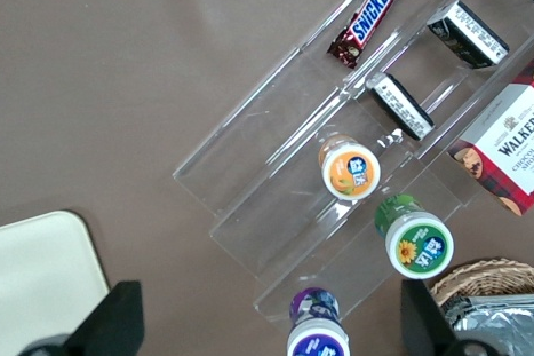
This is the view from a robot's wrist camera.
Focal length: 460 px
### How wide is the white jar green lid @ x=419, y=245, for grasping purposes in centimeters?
5.0 cm

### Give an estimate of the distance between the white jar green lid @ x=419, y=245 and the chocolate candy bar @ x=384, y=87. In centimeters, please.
15.0 cm

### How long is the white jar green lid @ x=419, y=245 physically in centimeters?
8.0 cm

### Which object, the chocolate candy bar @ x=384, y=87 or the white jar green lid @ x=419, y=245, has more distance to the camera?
The chocolate candy bar

